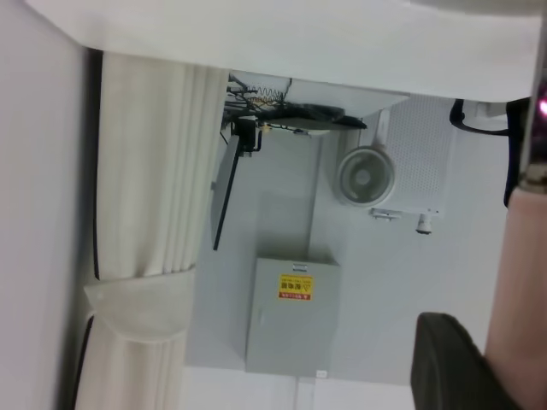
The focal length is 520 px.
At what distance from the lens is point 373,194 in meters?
2.978

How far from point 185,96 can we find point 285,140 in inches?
94.51

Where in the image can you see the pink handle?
(517, 290)

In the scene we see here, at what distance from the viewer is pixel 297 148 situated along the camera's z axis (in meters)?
3.143

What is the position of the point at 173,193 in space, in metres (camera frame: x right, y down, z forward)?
(-0.143, -0.024, 0.776)

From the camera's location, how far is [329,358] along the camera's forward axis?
326.2 cm

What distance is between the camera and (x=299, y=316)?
321.0 centimetres

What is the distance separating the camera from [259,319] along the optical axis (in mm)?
3208

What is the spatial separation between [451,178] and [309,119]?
166.0 cm

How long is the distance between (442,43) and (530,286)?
0.438 m

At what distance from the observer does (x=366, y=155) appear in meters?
2.965

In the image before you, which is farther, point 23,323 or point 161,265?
point 161,265

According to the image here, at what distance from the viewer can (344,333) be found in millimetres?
3257

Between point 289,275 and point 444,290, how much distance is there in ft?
3.198

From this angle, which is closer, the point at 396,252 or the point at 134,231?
the point at 134,231

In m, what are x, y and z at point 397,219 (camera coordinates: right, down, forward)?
(0.789, 0.063, 3.196)

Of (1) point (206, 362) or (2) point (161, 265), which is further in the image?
(1) point (206, 362)

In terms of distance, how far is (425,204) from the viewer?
3097mm
